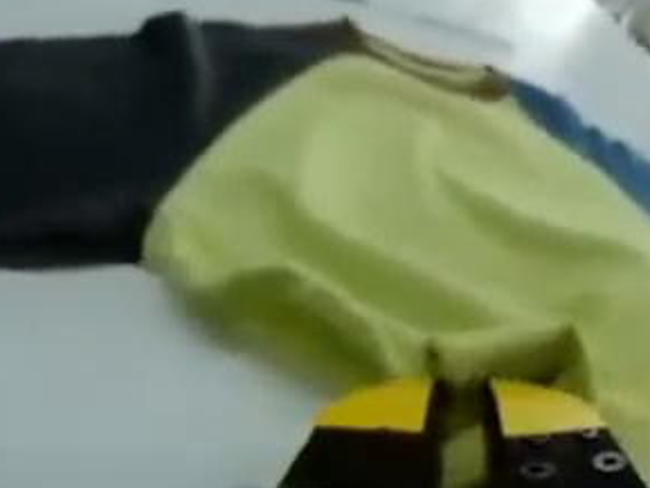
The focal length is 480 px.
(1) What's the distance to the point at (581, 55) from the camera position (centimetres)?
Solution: Looks like 46.9 centimetres.
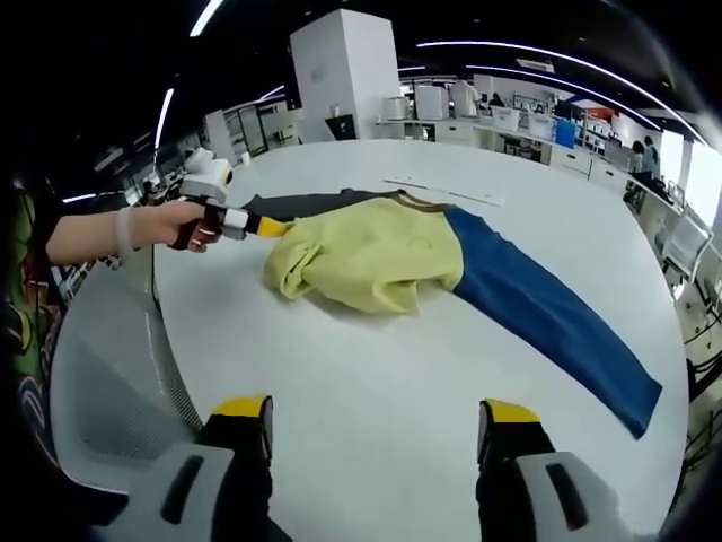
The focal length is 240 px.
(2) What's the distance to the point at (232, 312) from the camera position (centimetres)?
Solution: Looks like 28.0 centimetres.
